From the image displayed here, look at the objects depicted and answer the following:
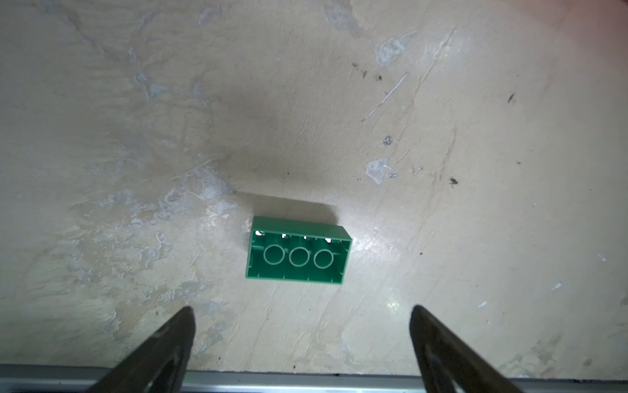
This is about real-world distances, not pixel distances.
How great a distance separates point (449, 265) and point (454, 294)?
3.1 centimetres

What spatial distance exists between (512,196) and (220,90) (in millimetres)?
234

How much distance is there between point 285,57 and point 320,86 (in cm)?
2.6

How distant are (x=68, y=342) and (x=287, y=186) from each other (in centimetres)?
18.8

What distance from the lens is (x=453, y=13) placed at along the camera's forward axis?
13.8 centimetres

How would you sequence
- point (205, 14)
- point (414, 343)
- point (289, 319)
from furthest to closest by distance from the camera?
point (289, 319) → point (205, 14) → point (414, 343)

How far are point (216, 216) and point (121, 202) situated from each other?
0.057m

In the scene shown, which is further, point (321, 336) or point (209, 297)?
point (321, 336)

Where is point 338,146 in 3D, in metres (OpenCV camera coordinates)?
(0.024, -0.027, 0.148)

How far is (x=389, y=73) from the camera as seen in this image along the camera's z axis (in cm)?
14.1

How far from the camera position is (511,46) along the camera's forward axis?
5.84 inches

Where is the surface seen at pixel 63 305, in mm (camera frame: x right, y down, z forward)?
(-162, 74, 149)

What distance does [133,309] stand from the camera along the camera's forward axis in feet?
0.515

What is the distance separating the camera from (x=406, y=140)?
154 mm

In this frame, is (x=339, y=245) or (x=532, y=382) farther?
(x=532, y=382)

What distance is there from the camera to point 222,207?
0.483ft

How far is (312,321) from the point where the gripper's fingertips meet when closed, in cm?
10.1

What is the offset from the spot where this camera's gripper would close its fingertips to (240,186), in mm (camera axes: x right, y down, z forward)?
(-40, -53, 51)

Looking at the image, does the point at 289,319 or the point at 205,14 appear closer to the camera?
the point at 205,14

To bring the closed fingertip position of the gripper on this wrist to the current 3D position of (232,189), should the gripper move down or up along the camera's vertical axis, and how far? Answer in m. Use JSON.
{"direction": "up", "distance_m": 0.051}

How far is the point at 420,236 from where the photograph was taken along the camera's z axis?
175 millimetres

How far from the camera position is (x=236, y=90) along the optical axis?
131 mm

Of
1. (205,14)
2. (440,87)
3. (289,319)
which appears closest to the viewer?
(205,14)

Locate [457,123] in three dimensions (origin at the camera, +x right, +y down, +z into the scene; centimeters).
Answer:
(11.1, -4.4, 15.7)

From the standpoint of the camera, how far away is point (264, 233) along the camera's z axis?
0.469 ft

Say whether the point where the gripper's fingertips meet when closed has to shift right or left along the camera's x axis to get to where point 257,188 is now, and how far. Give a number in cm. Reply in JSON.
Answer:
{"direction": "left", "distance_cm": 2.9}

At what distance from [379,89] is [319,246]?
10.3 centimetres
